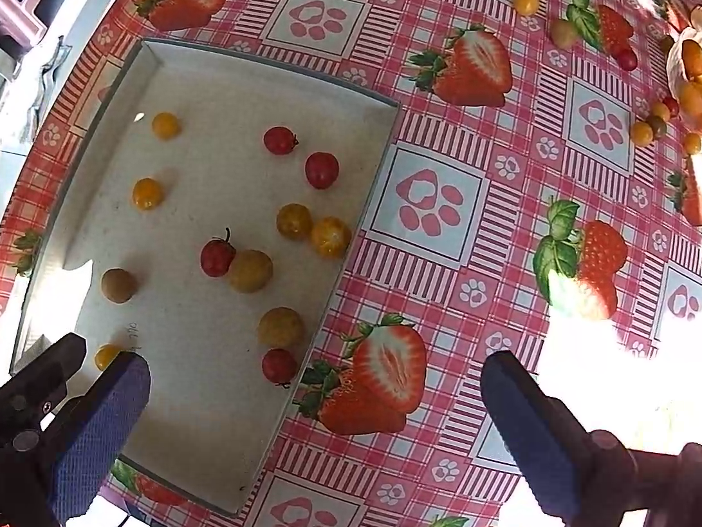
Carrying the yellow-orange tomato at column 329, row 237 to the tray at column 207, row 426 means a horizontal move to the left in the frame.
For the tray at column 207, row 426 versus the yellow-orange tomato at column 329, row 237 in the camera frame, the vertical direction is down.
